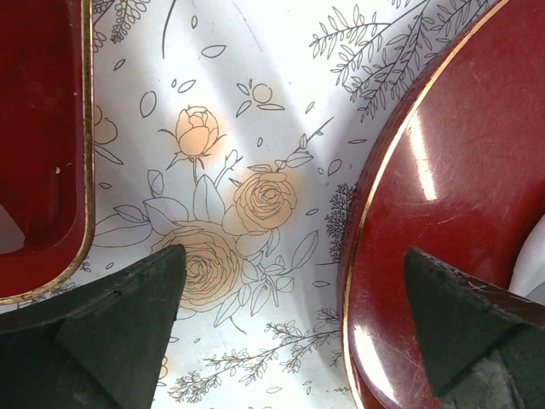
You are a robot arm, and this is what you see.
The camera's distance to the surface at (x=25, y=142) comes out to 13.0 cm.
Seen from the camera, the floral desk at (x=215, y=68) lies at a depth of 13.8 cm.
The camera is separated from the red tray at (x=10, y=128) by 12.7 cm.
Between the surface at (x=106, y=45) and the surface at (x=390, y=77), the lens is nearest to the surface at (x=106, y=45).
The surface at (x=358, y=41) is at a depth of 14.7 cm.
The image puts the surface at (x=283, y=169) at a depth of 15.5 cm.
